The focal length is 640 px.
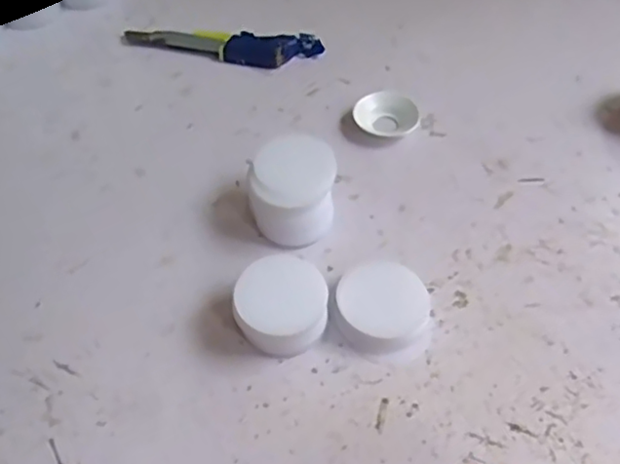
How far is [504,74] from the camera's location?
629 mm

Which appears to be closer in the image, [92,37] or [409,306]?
[409,306]

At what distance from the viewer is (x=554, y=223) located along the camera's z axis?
0.504 m

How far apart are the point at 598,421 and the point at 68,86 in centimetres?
53.5

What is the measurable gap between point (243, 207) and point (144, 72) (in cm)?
20.8

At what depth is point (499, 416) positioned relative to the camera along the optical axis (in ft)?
1.320

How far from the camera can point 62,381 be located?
415 millimetres

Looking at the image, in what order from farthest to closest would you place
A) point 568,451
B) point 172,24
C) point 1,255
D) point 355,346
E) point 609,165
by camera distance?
point 172,24 → point 609,165 → point 1,255 → point 355,346 → point 568,451

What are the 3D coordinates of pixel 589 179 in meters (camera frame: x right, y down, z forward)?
(0.233, -0.043, 0.537)

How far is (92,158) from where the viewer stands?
1.789ft

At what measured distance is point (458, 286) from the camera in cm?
46.6

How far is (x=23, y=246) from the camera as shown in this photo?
19.11 inches

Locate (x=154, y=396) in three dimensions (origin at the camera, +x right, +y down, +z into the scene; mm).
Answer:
(-100, 105, 409)

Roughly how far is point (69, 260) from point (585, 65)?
51.0 cm

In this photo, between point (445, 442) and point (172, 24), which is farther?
point (172, 24)

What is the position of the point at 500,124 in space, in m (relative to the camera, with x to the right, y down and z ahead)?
(0.173, -0.098, 0.583)

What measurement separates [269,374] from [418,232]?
163 mm

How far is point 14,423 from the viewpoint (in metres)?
0.397

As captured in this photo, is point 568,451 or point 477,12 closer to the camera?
point 568,451

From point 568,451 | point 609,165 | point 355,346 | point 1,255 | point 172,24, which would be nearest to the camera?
point 568,451

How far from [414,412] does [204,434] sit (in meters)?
0.132

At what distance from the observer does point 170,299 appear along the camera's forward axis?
452 mm

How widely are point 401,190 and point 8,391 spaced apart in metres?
0.323
